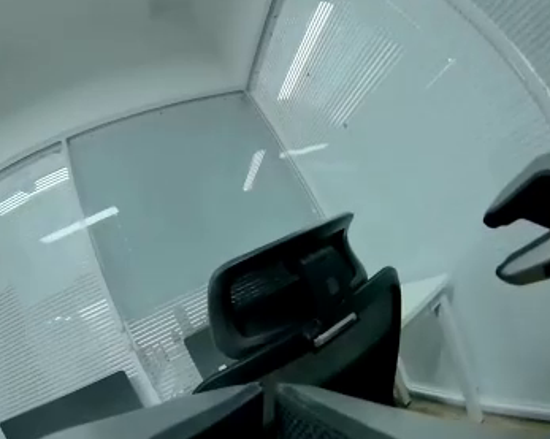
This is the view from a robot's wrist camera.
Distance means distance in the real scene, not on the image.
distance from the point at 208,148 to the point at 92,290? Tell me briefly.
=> Estimated: 41.0 inches.
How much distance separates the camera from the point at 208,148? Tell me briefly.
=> 57.9 inches or so.
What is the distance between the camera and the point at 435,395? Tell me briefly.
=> Maybe 40.3 inches.
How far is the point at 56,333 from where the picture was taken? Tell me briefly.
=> The point at 56,333 sits about 31.9 inches away.
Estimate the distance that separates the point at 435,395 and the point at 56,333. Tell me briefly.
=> My estimate is 83.0 inches.
